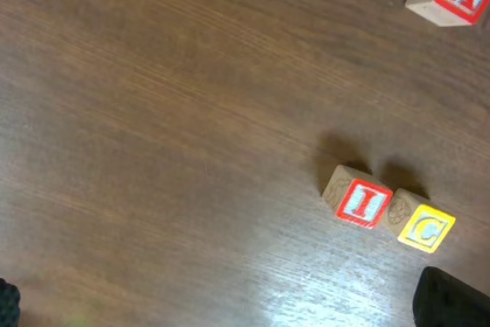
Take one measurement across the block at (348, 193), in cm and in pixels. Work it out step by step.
Actual size ≈ 4.0 cm
Edge pixels: (328, 183), (383, 211)
Apparent size = √((383 - 328)² + (211 - 183)²) = 62 px
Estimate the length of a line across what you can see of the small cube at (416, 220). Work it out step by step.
Actual size ≈ 3.2 cm
Edge pixels: (403, 241), (429, 201)
Apparent size = √((429 - 403)² + (241 - 201)²) = 48 px
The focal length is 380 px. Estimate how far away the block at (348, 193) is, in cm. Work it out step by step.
Depth = focal length × actual size / apparent size = 380 × 4.0 / 62 = 24.5 cm
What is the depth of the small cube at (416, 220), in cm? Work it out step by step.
Depth = focal length × actual size / apparent size = 380 × 3.2 / 48 = 25.3 cm
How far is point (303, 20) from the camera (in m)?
0.242
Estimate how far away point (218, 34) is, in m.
0.244
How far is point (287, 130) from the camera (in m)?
0.265
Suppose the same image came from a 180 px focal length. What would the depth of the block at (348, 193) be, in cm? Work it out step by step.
Depth = focal length × actual size / apparent size = 180 × 4.0 / 62 = 11.6 cm
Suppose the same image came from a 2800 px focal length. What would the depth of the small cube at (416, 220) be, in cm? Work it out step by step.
Depth = focal length × actual size / apparent size = 2800 × 3.2 / 48 = 186.7 cm
